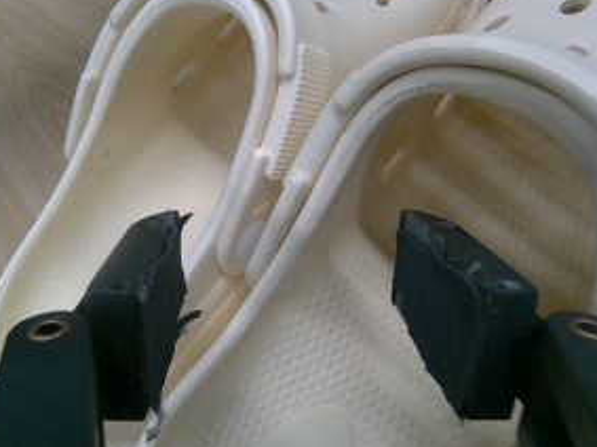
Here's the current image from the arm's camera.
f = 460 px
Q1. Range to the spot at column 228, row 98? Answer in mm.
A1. ~223 mm.

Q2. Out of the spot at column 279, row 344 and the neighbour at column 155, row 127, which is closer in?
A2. The spot at column 279, row 344.

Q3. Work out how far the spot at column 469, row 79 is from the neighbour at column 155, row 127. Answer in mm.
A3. ~150 mm.

